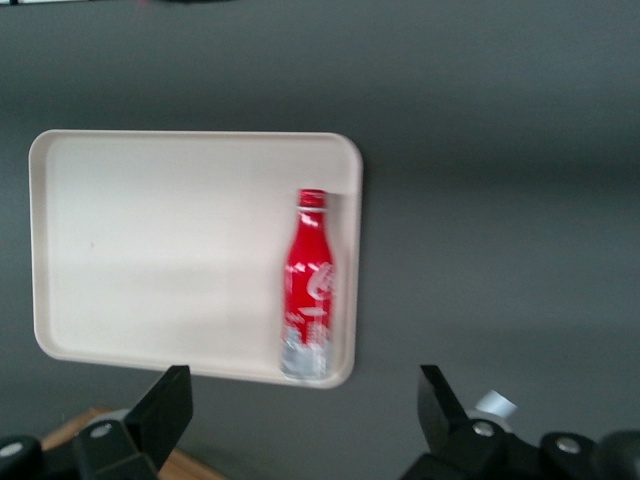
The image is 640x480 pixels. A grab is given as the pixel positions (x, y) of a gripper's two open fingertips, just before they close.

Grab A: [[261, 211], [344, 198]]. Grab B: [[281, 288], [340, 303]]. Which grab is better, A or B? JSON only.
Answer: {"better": "B", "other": "off_balance"}

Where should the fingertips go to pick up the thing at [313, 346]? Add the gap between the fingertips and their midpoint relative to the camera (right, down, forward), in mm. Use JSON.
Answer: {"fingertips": [[278, 284], [345, 292]], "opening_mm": 72, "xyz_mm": [-14, 51, 410]}

